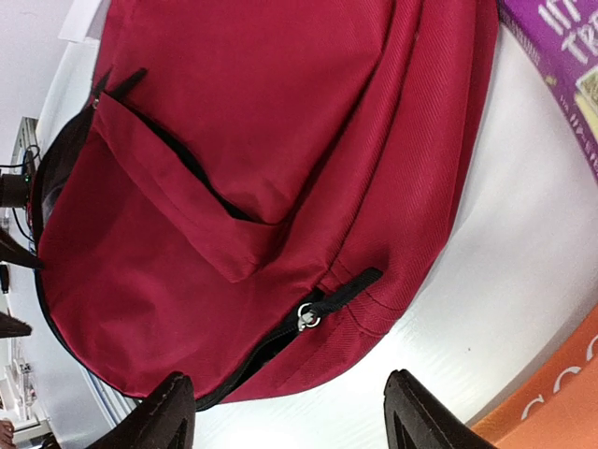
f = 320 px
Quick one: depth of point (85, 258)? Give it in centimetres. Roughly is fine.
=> 25 centimetres
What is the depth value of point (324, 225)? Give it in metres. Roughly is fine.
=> 0.16 metres
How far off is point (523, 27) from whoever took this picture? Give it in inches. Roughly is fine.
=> 4 inches
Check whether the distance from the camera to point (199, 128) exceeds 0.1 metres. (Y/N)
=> Y
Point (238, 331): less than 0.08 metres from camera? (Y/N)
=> N
